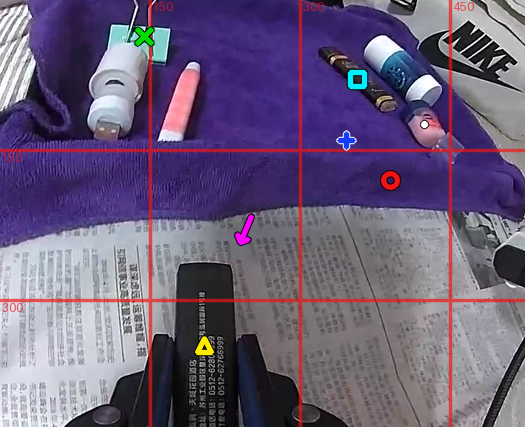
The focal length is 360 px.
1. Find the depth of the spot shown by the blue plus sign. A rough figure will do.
24 centimetres.
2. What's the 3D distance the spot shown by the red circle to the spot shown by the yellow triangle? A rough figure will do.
14 centimetres.
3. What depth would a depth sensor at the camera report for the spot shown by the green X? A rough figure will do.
22 centimetres.
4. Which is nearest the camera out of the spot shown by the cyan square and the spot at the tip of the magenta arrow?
The spot at the tip of the magenta arrow.
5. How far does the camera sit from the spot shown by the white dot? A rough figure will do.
26 centimetres.
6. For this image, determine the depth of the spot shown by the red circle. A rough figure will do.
19 centimetres.
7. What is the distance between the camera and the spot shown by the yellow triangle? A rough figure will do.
11 centimetres.
